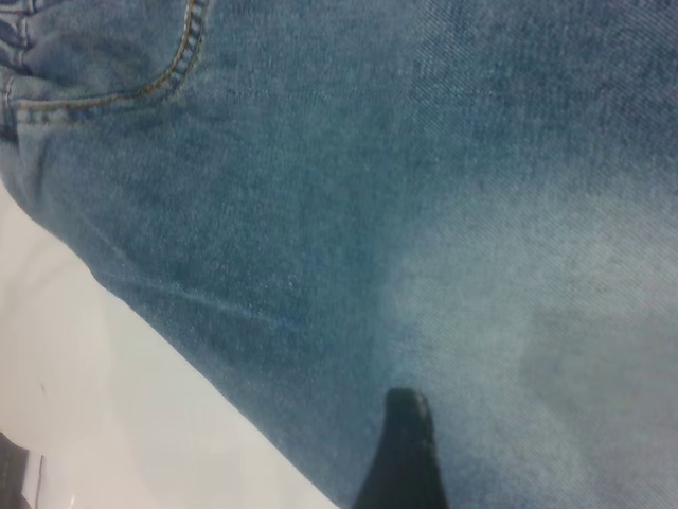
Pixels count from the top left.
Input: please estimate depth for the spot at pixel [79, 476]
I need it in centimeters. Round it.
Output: 36 cm
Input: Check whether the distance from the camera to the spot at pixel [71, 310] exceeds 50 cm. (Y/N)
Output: N
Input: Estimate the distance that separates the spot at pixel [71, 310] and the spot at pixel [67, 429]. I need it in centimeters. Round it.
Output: 7 cm
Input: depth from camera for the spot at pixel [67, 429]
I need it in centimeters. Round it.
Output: 36 cm
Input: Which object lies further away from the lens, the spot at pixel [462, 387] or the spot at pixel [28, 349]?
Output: the spot at pixel [28, 349]
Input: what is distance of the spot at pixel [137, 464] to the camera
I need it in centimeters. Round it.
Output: 33 cm
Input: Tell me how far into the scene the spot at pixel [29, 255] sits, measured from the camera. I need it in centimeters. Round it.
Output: 37 cm
